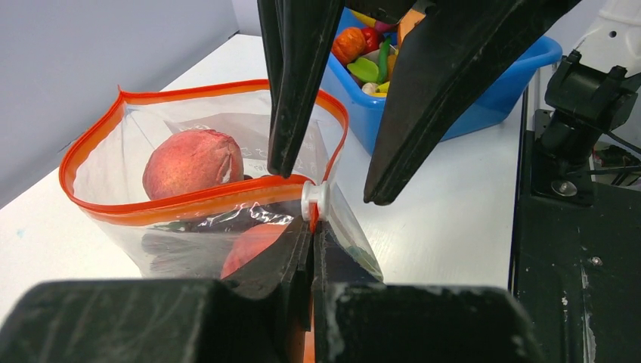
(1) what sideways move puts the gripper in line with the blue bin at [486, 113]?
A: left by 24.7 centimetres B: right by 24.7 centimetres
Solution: B: right by 24.7 centimetres
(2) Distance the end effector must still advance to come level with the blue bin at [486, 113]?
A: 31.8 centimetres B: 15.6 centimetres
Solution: A: 31.8 centimetres
